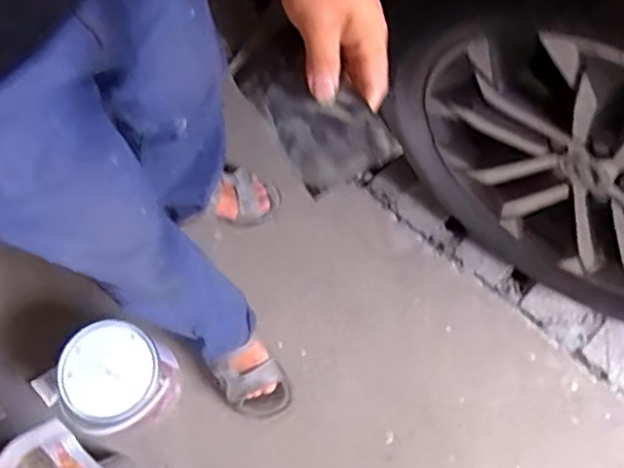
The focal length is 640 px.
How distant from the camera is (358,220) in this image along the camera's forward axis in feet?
4.135

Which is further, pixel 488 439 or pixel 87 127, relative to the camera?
pixel 488 439

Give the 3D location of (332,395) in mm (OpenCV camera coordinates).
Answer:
(36, 290, 1149)

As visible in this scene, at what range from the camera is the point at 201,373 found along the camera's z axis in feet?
3.767

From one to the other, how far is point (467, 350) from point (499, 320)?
0.283 feet

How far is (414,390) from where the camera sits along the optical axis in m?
1.139

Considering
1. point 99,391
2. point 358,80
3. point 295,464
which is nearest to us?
point 358,80

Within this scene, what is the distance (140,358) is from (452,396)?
1.771 ft

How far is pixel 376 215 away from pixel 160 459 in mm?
606

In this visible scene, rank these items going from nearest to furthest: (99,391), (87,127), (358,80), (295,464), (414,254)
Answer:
1. (358,80)
2. (87,127)
3. (99,391)
4. (295,464)
5. (414,254)

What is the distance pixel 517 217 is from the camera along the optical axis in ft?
3.606

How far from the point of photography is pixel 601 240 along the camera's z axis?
100.8 cm

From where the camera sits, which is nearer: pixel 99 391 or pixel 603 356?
pixel 99 391

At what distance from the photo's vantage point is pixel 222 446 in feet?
3.635

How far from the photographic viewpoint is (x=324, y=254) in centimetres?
122.9

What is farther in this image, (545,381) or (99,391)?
(545,381)

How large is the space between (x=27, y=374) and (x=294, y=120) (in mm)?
977

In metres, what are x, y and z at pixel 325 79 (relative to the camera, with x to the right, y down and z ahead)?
(0.010, -0.109, 0.454)

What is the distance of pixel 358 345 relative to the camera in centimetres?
117.6

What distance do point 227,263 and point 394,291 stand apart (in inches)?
12.72

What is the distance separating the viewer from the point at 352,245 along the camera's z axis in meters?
1.236

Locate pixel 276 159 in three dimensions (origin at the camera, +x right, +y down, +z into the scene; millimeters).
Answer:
(-68, -143, 1235)

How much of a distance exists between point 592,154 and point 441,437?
543 mm
